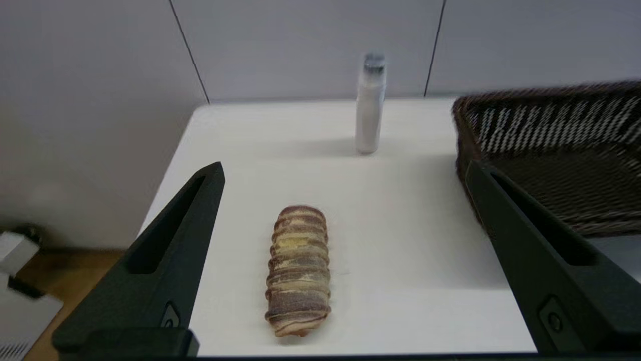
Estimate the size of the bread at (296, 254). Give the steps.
True size ~ 14.5 cm
Opposite edges: (295, 205), (298, 335)
Size in the image = sqrt((298 - 295)**2 + (335 - 205)**2) = 130 px
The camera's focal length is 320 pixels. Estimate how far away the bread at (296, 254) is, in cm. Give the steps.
Distance from the camera = focal length * true size / size in the image = 320 * 14.5 / 130 = 35.7 cm
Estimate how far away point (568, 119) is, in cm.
43.5
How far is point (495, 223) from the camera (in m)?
0.103
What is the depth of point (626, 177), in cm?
43.7
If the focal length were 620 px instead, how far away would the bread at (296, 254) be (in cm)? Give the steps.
Distance from the camera = focal length * true size / size in the image = 620 * 14.5 / 130 = 69.2 cm
